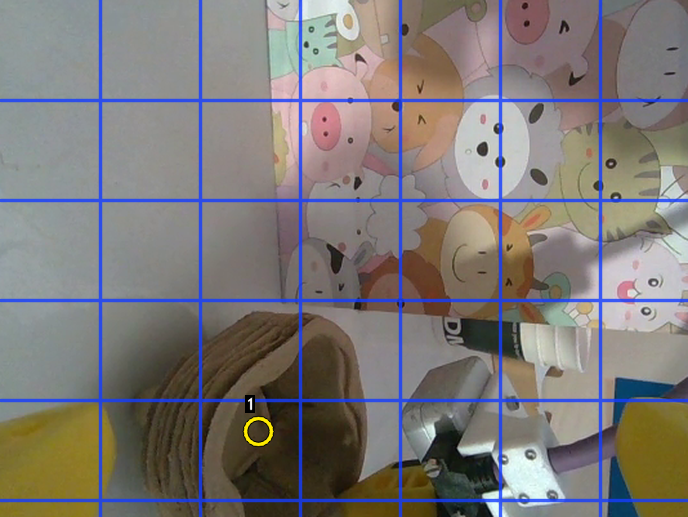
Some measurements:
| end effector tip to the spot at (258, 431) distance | 7.2 inches. |
